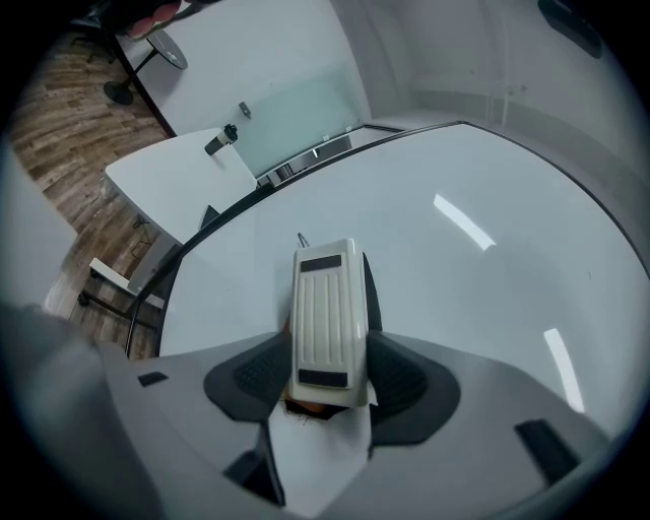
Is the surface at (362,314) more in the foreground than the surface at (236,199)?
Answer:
yes
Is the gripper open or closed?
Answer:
Closed on an object
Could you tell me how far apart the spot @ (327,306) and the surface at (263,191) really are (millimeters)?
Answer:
312 mm
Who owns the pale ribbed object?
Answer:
Can't tell from the photo
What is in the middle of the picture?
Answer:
It is a pale, ribbed, rectangular object with a dark strip near each end.
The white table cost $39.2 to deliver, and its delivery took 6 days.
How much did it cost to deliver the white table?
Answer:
It cost $39.2 to deliver the white table.
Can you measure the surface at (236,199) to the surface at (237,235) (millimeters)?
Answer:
732 mm
